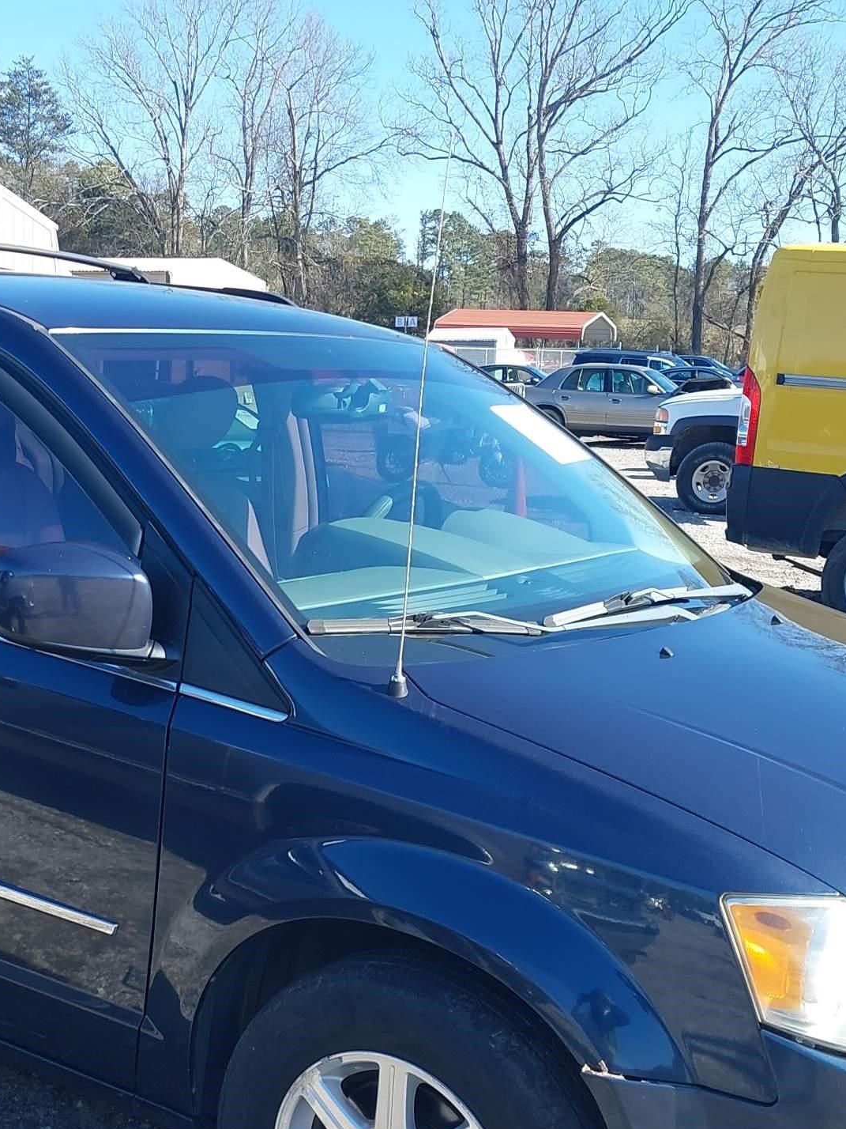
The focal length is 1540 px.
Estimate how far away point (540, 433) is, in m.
4.094
